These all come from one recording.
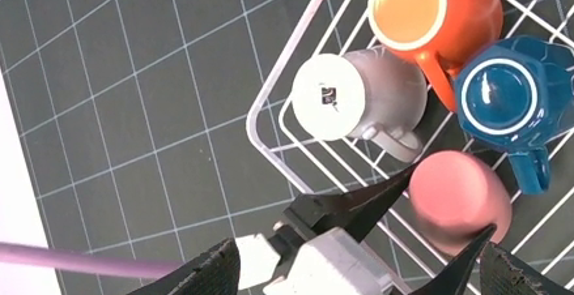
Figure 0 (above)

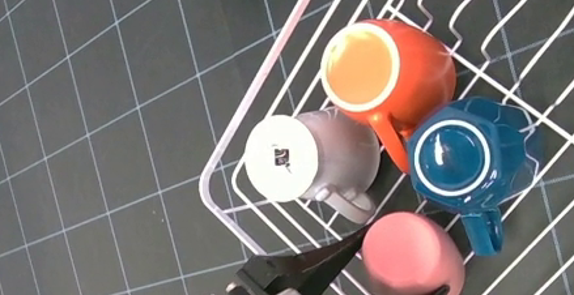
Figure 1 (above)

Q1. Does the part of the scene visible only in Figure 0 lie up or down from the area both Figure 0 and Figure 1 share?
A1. down

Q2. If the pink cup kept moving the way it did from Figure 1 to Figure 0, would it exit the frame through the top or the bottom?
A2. the top

